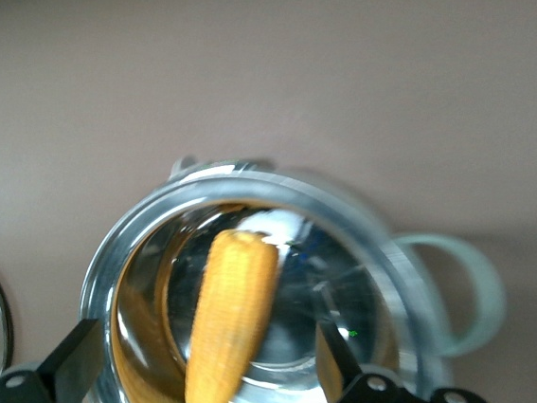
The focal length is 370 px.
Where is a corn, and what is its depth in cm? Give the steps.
Location: (231, 313)
Endpoints: (193, 319), (263, 335)
Size in the image = √((263 - 193)² + (335 - 319)²) = 72 px
True size ≈ 5.5 cm
Distance = focal length · true size / size in the image = 370 · 5.5 / 72 = 28.3 cm
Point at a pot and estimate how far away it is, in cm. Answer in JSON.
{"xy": [214, 187], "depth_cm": 25.2}
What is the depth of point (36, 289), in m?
0.456
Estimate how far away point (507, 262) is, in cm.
30.5
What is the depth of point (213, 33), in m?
0.376
